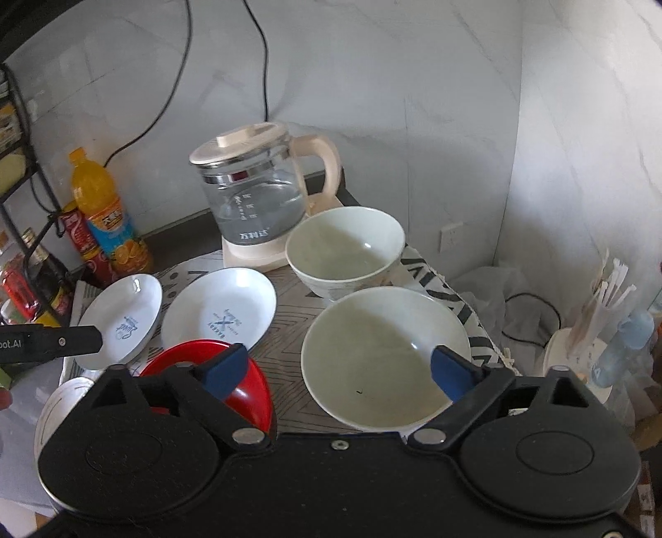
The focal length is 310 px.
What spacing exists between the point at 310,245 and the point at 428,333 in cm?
21.1

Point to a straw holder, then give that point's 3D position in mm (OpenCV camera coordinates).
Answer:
[588,331], at (508, 119, 474)

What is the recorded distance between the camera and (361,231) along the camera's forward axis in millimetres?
442

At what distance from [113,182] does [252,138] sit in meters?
0.28

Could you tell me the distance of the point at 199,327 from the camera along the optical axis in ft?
1.32

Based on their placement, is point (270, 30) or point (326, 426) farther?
point (270, 30)

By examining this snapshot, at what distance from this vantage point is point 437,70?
0.55m

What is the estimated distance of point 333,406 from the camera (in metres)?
0.25

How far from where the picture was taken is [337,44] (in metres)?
0.46

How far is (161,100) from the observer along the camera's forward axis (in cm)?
40.8

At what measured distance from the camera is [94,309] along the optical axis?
42.4 centimetres

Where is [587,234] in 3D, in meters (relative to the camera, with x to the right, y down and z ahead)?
(0.653, -0.104, 0.620)

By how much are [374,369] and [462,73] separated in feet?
2.20

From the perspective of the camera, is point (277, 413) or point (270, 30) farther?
point (270, 30)

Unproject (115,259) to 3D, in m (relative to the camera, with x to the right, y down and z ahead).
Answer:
(-0.421, -0.027, 0.462)

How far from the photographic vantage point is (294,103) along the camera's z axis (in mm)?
509

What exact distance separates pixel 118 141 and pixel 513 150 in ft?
3.27

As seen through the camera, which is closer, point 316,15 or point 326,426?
point 326,426

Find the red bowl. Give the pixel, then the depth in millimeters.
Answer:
[248, 393], 281 millimeters
